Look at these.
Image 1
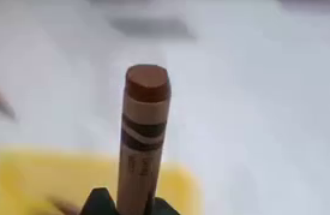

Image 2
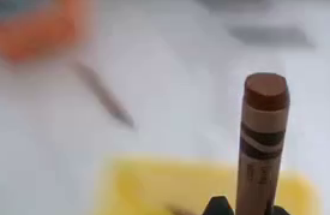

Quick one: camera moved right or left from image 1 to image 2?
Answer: left
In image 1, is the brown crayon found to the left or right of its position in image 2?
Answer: left
